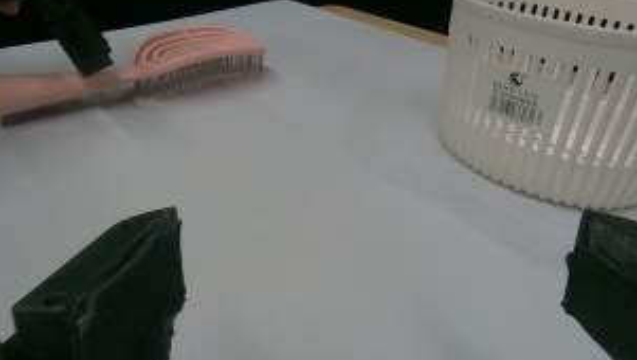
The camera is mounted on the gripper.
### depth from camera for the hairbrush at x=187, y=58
0.40 m, roughly.

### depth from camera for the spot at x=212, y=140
0.33 m, roughly.

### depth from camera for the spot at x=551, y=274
0.22 m, roughly.

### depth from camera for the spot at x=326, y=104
0.39 m, roughly.

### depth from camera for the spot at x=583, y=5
0.31 m, roughly.

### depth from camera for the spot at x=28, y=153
0.32 m, roughly.

